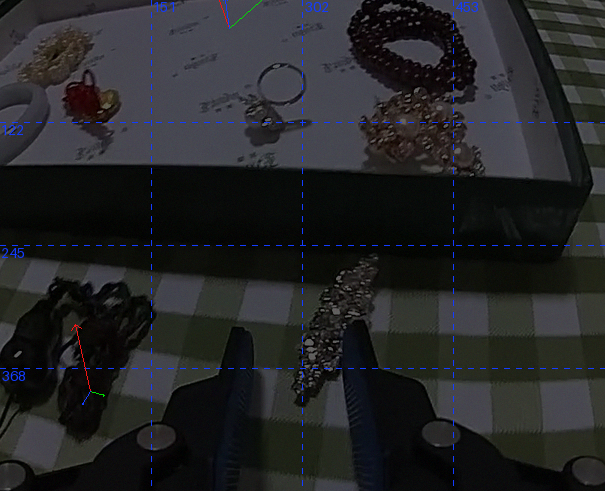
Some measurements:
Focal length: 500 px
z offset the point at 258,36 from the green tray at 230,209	0.102 meters
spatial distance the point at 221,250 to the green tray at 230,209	0.021 meters
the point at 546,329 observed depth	0.128 meters
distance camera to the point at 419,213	0.131 meters
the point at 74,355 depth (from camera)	0.131 meters
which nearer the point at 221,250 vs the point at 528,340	The point at 528,340
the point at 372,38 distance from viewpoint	0.213 meters
